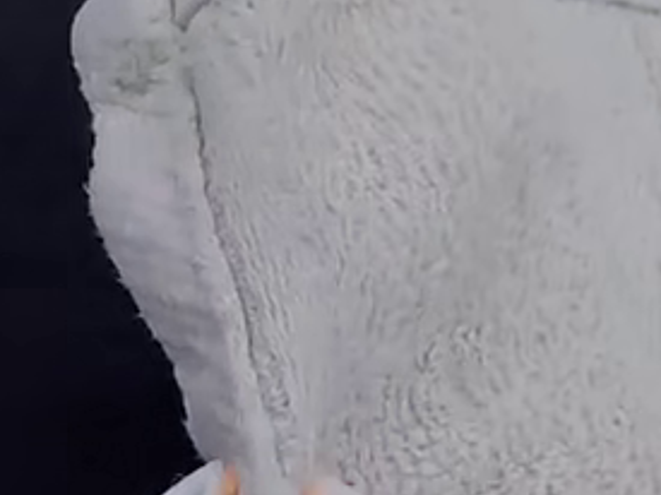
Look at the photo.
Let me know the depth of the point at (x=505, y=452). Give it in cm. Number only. 14.1
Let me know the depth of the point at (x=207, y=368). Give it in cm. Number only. 13.1
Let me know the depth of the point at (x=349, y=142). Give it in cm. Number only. 14.3
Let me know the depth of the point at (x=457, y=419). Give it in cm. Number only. 14.1
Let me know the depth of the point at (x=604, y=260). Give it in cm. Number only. 15.2
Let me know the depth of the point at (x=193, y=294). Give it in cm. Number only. 13.2
